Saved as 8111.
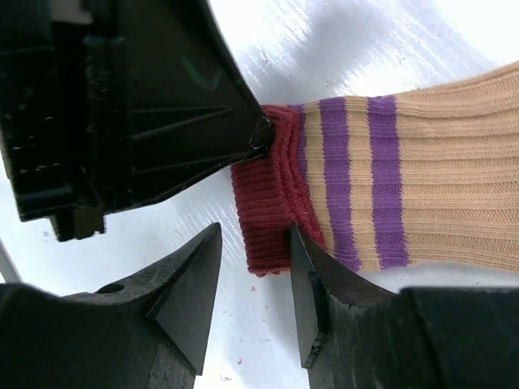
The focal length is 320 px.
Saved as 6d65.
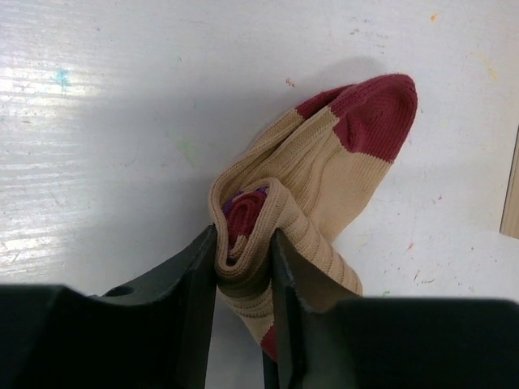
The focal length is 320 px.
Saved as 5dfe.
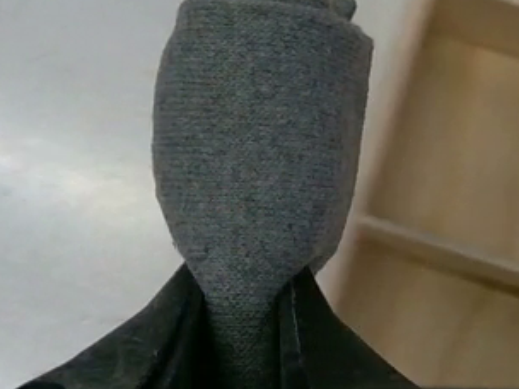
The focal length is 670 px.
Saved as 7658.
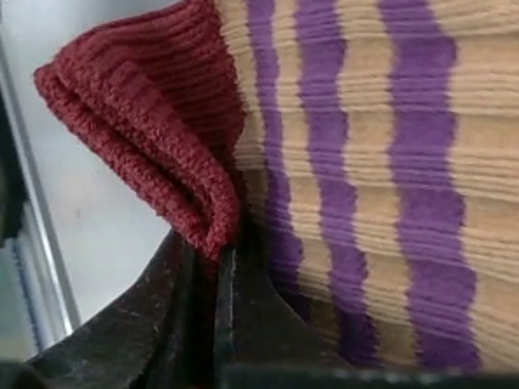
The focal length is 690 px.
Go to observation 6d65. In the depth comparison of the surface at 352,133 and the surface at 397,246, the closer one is the surface at 352,133.
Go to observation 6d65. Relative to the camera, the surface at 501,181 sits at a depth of 254 millimeters.
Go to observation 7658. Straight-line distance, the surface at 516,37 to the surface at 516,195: 19 millimeters.
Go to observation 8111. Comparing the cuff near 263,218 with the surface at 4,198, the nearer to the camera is the cuff near 263,218.
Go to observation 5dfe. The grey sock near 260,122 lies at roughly 117 millimeters from the camera.
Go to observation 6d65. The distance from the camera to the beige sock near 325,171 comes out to 171 millimeters.
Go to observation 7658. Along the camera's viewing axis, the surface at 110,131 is 137 millimeters out.
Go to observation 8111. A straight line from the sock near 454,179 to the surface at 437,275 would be 43 millimeters long.
